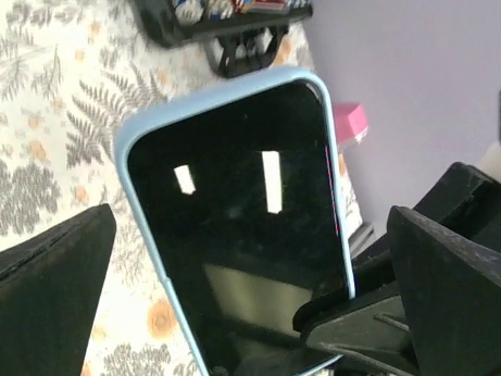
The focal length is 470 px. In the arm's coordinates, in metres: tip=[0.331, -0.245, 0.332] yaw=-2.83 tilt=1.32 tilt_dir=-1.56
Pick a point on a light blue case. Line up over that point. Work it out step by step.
Light blue case: at (257, 82)
Going straight down, the gripper lands at: (197, 223)
Gap right in the image ≈ -0.007 m (as if seen from straight overhead; perspective puts the point's pixel right of the landing spot)
Gap up in the image ≈ 0.041 m
Image right, in the arm's axes = (cos(yaw), sin(yaw)) = (cos(-2.83), sin(-2.83)) = (-0.952, -0.307)
Image up, in the arm's axes = (-sin(yaw), cos(yaw)) = (0.307, -0.952)
Move = gap right · image right + gap up · image up = -0.007 · (-0.952, -0.307) + 0.041 · (0.307, -0.952) = (0.019, -0.037) m
Target = tip + move = (0.331, -0.245) + (0.019, -0.037) = (0.350, -0.282) m
Distance to move = √(0.019² + (-0.037)²) = 0.042 m
Lined up to begin with (within 0.02 m)? 0.042 ≥ 0.02, so no
